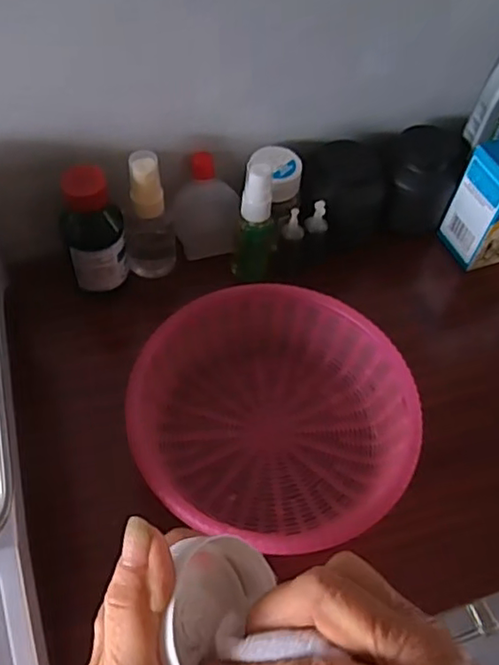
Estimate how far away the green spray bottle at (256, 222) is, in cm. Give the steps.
Edges: (265, 163), (249, 282)
Actual size ≈ 8.6 cm
Size in pixels = √((265 - 249)² + (282 - 163)²) = 120 px
Focal length ≈ 610 px
Distance = focal length · actual size / size in pixels = 610 · 8.6 / 120 = 43.7 cm
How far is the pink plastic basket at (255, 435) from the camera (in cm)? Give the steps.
Edges: (126, 422), (423, 422)
Actual size ≈ 18.5 cm
Size in pixels = 423 - 126 = 297 px
Distance = focal length · actual size / size in pixels = 610 · 18.5 / 297 = 38.0 cm
